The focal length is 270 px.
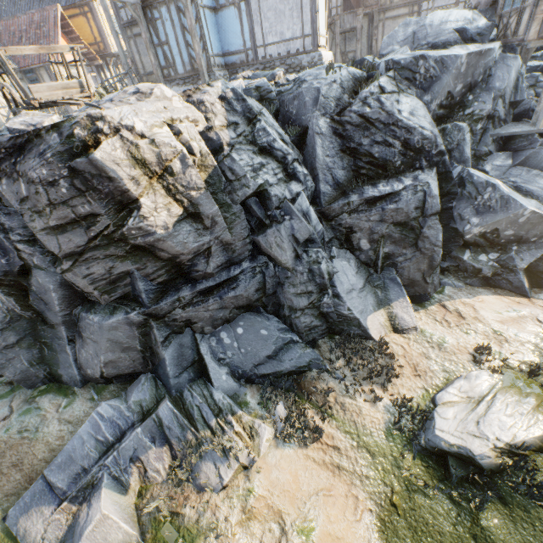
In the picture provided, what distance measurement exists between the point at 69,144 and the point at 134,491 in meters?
7.87

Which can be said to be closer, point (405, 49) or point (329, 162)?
point (329, 162)

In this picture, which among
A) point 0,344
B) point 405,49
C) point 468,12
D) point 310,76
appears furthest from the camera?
point 468,12

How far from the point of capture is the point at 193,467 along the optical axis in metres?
6.65

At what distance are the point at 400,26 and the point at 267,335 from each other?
14407mm

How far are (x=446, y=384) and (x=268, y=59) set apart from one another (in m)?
16.1

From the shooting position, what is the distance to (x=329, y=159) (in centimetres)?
898

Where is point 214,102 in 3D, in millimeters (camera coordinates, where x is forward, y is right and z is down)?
(7461, -1574, -4651)

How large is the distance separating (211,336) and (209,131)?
234 inches

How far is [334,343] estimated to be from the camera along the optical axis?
896 cm

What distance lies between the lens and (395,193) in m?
8.98

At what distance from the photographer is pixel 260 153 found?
7.87 meters

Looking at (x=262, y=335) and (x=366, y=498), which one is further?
(x=262, y=335)

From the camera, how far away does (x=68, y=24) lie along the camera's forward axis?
19188mm

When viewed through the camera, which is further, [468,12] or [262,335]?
[468,12]

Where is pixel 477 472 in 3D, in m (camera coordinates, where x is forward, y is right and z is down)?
(6.39, 4.85, 4.73)

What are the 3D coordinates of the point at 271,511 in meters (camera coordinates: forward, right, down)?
(5.89, 0.01, 5.20)

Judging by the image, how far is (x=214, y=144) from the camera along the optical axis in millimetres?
7074

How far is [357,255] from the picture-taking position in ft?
31.8

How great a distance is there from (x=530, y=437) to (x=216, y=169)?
33.6 ft

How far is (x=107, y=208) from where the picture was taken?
6223 mm

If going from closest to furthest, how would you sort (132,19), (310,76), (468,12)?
1. (310,76)
2. (468,12)
3. (132,19)

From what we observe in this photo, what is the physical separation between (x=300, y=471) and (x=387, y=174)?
371 inches
